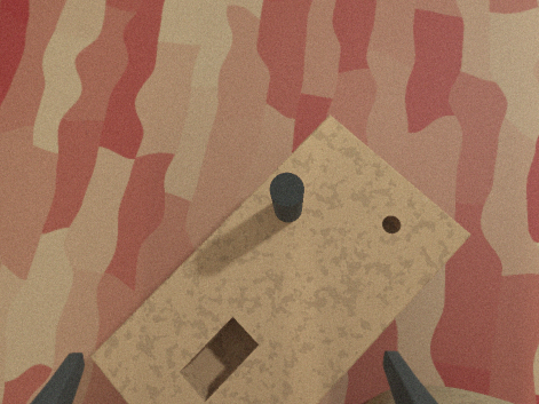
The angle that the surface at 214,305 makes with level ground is 0 degrees.
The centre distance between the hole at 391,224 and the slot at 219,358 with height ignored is 2.9 in.
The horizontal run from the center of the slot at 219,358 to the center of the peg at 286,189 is 2.2 in.
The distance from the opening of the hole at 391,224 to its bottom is 0.3 in.
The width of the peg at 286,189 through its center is 0.4 in.
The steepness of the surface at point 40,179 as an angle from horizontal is 0 degrees.
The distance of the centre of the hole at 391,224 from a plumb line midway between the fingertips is 2.3 in.
